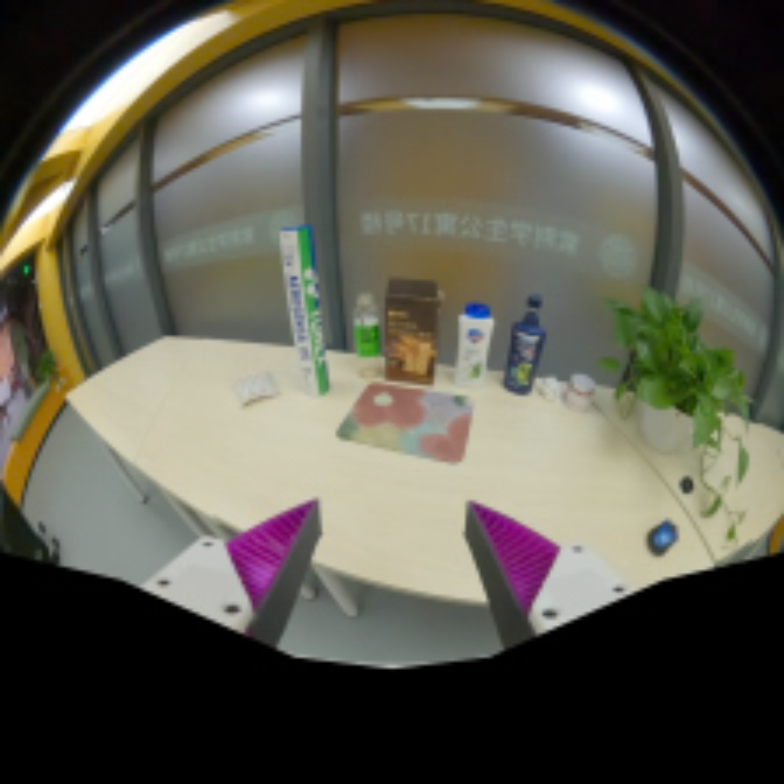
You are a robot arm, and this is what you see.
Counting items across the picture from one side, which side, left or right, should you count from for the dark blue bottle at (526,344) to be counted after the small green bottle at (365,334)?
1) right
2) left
2
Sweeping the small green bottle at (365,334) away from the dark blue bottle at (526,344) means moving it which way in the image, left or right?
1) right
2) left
2
